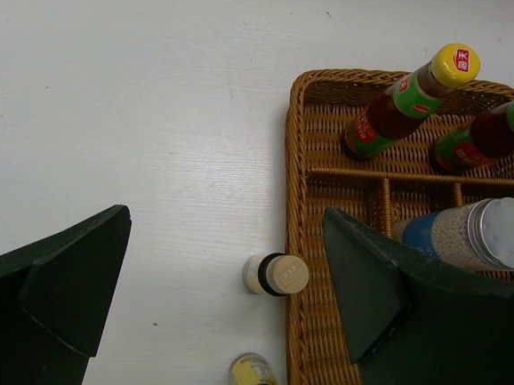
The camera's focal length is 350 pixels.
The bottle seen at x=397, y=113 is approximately 1.7 inches in width.
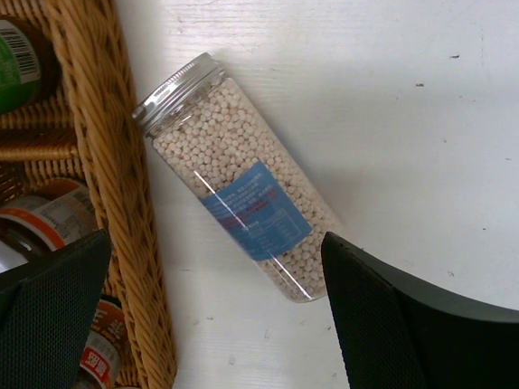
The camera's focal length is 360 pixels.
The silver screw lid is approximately 0.5 inches in width.
